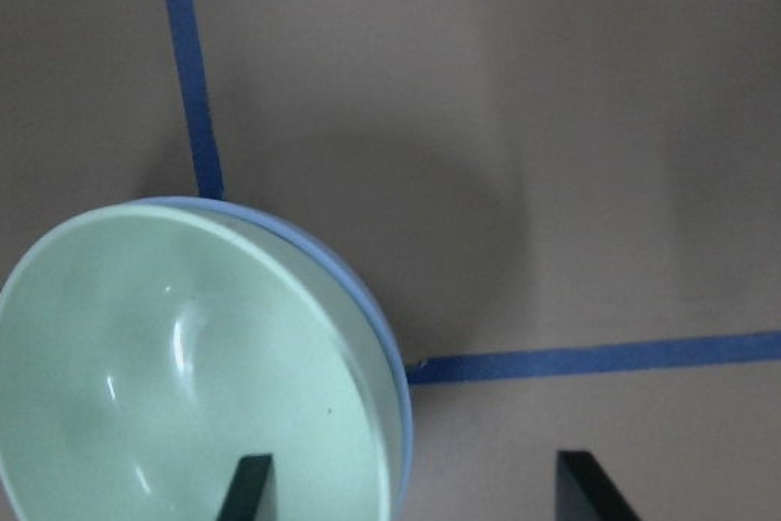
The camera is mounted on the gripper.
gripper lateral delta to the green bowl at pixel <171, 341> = 0.080 meters left
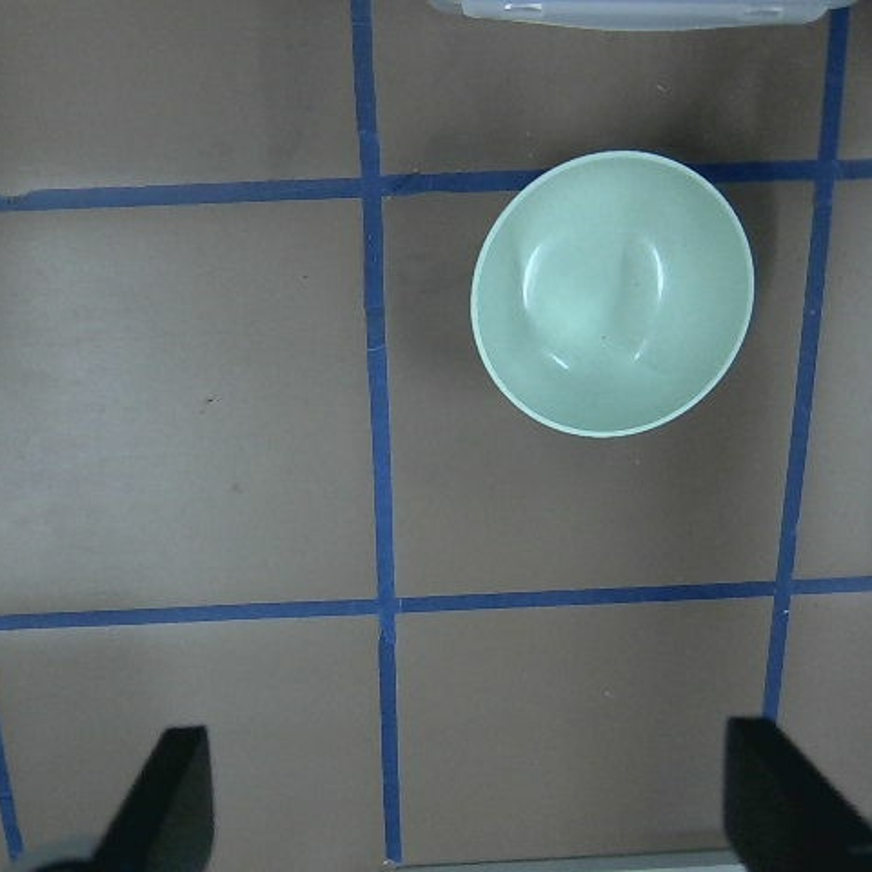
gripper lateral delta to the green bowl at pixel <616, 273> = 0.102 meters right
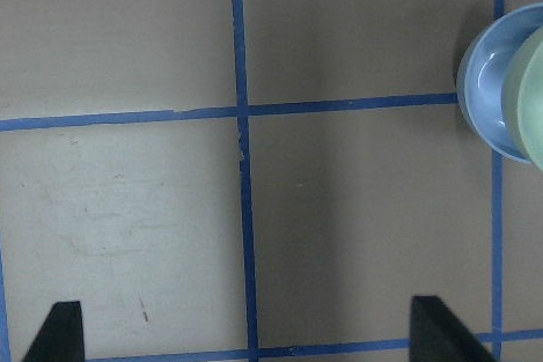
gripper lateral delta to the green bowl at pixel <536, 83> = 0.262 meters right
